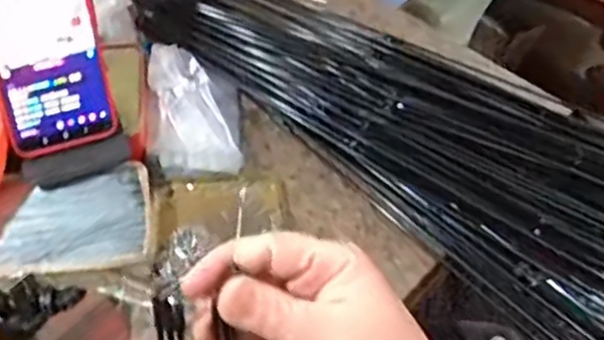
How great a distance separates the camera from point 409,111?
1.908 feet

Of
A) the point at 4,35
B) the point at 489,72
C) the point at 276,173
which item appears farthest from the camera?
the point at 489,72

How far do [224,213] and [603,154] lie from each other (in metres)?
0.305

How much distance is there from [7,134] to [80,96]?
0.192ft

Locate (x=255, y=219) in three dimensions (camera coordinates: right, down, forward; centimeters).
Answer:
(-3.8, 3.8, 53.5)

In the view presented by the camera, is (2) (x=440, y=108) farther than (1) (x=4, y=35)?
Yes

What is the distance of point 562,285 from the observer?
52.3cm

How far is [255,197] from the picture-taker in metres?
0.549

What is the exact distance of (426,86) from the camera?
1.973 ft

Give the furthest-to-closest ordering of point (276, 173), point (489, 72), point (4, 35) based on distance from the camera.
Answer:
point (489, 72)
point (276, 173)
point (4, 35)

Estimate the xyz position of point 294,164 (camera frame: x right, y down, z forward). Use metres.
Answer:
(-0.008, -0.005, 0.572)

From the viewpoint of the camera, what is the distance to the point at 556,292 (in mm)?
521

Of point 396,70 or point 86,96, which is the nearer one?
point 86,96

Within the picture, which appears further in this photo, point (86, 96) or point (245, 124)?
point (245, 124)

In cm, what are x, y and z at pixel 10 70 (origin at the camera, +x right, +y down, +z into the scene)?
(-20.1, -6.8, 43.8)

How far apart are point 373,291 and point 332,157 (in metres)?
0.280

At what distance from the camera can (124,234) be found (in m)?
0.488

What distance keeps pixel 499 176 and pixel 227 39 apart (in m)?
0.256

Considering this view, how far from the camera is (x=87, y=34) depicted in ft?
1.488

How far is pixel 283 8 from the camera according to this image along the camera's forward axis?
0.656 metres

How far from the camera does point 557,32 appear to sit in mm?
1531

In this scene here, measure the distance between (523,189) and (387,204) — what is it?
0.102 meters

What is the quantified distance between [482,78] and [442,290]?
214 millimetres
